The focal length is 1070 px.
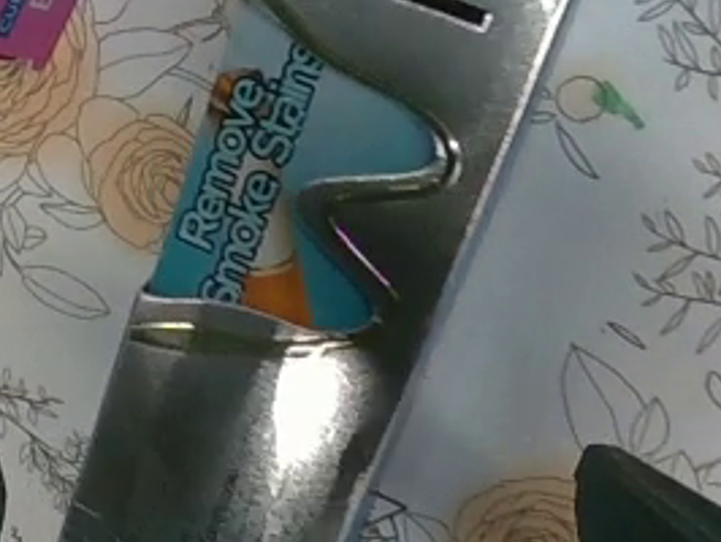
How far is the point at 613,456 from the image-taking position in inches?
5.49

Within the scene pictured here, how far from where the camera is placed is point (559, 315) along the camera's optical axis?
19.6 centimetres

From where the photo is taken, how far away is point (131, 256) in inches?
8.33

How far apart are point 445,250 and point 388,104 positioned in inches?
0.90

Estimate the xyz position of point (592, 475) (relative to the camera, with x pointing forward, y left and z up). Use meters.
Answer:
(0.145, -0.031, -0.028)

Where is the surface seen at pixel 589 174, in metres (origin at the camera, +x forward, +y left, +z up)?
(0.191, -0.040, 0.017)

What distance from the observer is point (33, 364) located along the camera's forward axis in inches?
8.63

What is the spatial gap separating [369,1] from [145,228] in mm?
76

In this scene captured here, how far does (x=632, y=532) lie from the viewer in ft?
0.411

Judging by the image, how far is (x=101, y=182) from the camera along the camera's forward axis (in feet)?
0.691

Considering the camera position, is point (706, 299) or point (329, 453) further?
point (706, 299)

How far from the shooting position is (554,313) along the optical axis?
0.196m

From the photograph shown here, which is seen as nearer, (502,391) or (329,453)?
(329,453)

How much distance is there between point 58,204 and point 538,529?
0.374 feet

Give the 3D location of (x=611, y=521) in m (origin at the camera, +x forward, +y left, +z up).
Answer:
(0.134, -0.031, -0.032)

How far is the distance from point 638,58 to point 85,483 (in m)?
0.118

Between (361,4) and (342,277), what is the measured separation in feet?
0.131

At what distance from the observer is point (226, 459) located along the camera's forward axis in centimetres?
16.8

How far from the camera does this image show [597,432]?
19.7 cm

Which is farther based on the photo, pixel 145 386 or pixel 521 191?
pixel 521 191

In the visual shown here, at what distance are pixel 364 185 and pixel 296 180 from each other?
1.1 cm
